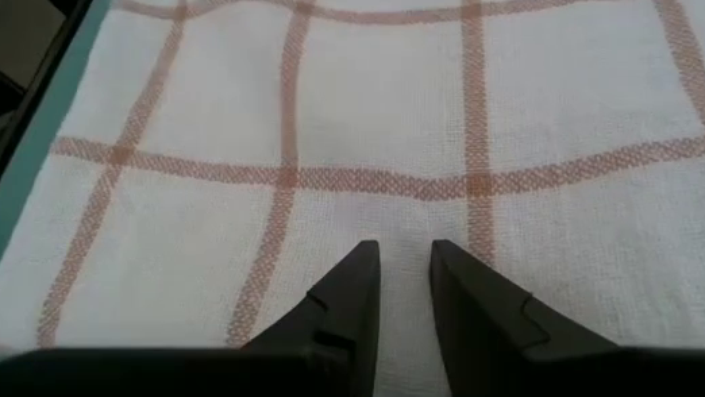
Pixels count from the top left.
1. From this vantage point, how far off is pixel column 266, row 161? I need it in meters. Answer in JSON.
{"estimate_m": 0.148}
2. Give me the depth of pixel column 324, row 56. I need it in meters. Answer in JSON.
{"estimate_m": 0.162}
3. Tell me the distance from the viewpoint to pixel column 569, row 196. I need it in meters. Answer in JSON.
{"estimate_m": 0.120}
